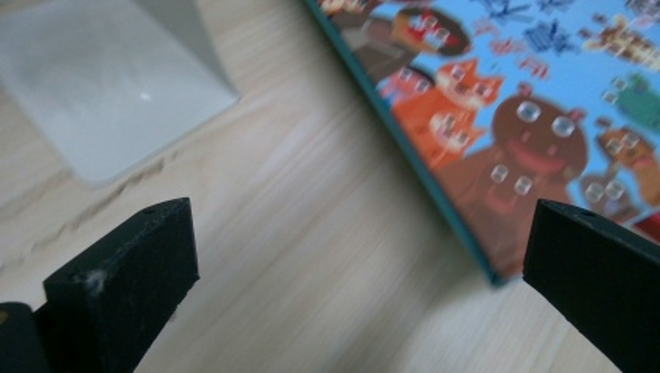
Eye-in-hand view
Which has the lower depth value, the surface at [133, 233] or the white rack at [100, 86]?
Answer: The surface at [133, 233]
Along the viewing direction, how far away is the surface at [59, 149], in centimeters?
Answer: About 15.9 cm
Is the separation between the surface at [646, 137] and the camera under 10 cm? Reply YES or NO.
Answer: NO
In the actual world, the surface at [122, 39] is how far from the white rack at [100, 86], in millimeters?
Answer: About 37 mm
